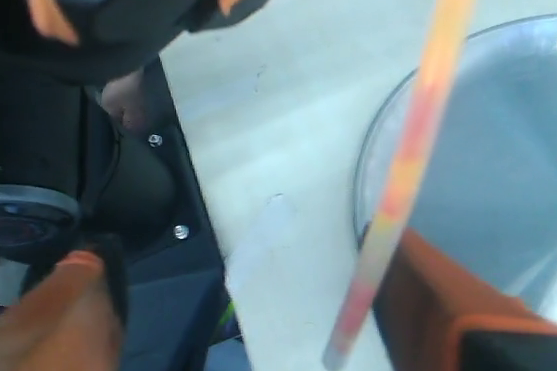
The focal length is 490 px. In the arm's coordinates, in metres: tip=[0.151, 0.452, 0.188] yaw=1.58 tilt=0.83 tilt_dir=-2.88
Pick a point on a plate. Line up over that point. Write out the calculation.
Plate: at (514, 184)
Where the gripper would land: (325, 329)
Offset right in the picture ≈ 0.118 m
Offset up in the picture ≈ 0.081 m
Picture right, in the arm's axes = (cos(yaw), sin(yaw)) = (cos(1.58), sin(1.58)) = (-0.009, 1.000)
Picture up, in the arm's axes = (-sin(yaw), cos(yaw)) = (-1.000, -0.009)
Move = offset right × picture right + offset up × picture up = 0.118 × (-0.009, 1.000) + 0.081 × (-1.000, -0.009) = (-0.082, 0.117) m
Goal = tip + move = (0.151, 0.452) + (-0.082, 0.117) = (0.069, 0.569) m
Length of the move = √((-0.082)² + 0.117²) = 0.143 m
Lined up to begin with (within 0.02 m)? 0.143 ≥ 0.02, so no
